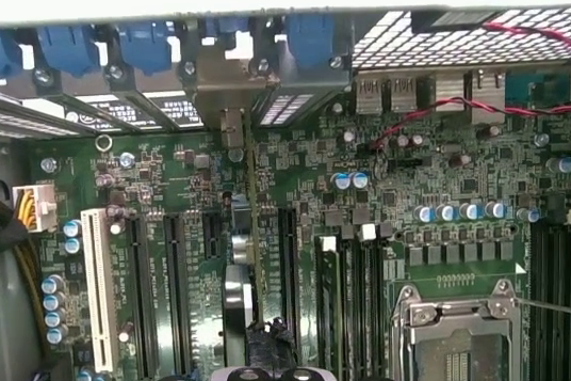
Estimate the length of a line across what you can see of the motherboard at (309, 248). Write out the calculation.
Actual size ~ 27.9 cm
Edges: (39, 238), (535, 258)
Apparent size = sqrt((535 - 39)**2 + (258 - 238)**2) = 496 px
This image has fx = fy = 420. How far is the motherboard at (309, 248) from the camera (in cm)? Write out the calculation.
Distance = focal length * actual size / apparent size = 420 * 27.9 / 496 = 23.6 cm
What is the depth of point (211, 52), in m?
0.12
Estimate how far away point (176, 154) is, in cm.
22.5
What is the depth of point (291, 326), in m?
0.23
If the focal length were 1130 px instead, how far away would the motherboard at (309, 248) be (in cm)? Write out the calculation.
Distance = focal length * actual size / apparent size = 1130 * 27.9 / 496 = 63.6 cm
